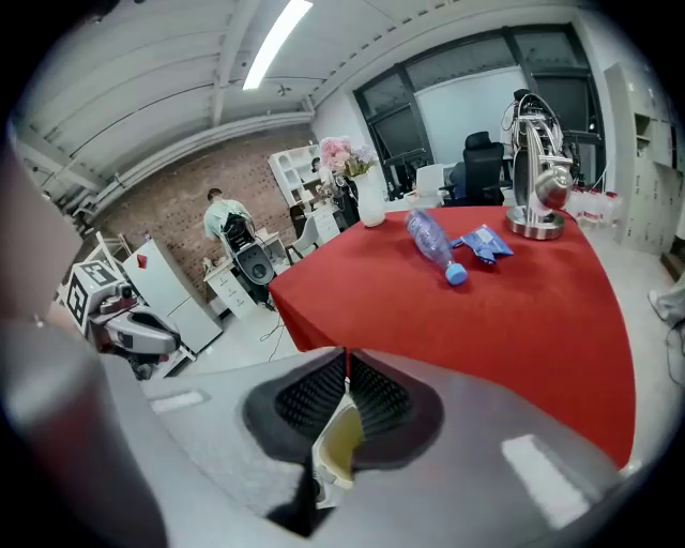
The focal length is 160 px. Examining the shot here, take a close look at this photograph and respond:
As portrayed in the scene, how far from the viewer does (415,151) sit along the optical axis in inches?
87.53

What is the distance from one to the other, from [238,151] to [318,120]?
5.606ft

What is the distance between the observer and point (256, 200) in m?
2.439

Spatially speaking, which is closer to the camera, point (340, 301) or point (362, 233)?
point (340, 301)

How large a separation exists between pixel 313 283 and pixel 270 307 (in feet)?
6.047

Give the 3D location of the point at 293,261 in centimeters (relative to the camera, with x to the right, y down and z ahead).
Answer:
(-59.9, -8.8, 179.9)

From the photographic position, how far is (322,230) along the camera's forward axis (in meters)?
2.671

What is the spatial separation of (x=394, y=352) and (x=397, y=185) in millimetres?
3332

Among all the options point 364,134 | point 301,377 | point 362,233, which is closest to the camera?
point 301,377

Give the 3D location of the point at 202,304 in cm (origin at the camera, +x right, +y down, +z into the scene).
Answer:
(-200.7, 49.3, 180.2)

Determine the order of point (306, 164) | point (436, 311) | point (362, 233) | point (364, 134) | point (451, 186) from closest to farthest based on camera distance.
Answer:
point (436, 311) → point (362, 233) → point (451, 186) → point (364, 134) → point (306, 164)

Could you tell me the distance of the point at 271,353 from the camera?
130.3 centimetres

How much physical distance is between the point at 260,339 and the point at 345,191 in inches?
88.47

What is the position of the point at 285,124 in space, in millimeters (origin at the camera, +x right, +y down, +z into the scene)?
(-1152, -2738, 2342)

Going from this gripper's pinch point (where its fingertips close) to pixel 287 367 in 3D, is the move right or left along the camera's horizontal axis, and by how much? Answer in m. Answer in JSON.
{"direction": "left", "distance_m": 0.023}

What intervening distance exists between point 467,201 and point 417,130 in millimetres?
1560

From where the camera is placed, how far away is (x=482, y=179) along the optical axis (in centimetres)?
124.0

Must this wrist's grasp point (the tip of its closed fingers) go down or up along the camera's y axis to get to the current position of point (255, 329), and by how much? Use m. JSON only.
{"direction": "down", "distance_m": 0.655}

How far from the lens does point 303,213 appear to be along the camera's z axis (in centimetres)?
262.5

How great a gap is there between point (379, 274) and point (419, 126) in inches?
115.39

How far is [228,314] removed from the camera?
225.8 centimetres

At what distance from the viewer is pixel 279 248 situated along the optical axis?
2463mm

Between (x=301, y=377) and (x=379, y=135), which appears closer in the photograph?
(x=301, y=377)

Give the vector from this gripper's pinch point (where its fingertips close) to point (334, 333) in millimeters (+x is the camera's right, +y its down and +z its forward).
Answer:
(-12, 49, 140)

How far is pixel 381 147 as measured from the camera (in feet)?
8.338

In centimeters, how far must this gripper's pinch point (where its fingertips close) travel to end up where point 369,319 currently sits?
14.7
